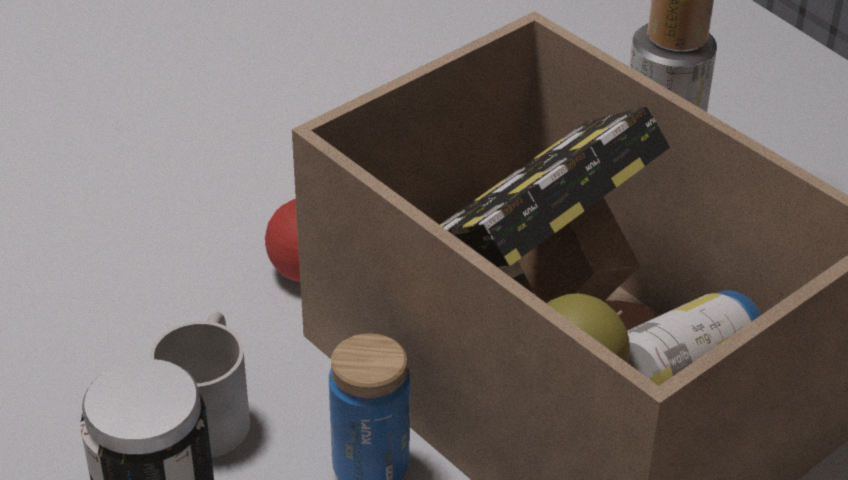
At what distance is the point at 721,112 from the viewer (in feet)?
5.256

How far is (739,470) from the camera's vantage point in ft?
3.731

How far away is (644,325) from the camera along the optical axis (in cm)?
116.3

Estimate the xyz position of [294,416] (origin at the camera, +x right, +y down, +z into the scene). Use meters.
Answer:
(-0.105, 0.143, 1.277)

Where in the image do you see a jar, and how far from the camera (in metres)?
(369,409), 1.150 metres

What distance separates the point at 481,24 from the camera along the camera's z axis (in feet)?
5.654

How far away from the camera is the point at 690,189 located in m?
1.265

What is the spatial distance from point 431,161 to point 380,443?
0.269m

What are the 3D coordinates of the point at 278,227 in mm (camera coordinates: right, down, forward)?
(-126, -11, 1362)

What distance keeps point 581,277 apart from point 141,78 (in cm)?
60.6

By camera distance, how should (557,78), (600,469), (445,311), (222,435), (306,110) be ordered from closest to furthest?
(600,469)
(445,311)
(222,435)
(557,78)
(306,110)

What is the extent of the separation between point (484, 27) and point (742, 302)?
1.976 feet

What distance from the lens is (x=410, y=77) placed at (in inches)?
49.58

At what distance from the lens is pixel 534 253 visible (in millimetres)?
1293

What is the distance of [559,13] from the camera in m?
1.742

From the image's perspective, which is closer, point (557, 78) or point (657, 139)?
point (657, 139)

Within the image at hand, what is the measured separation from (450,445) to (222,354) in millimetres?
197

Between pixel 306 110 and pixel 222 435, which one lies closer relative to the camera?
pixel 222 435
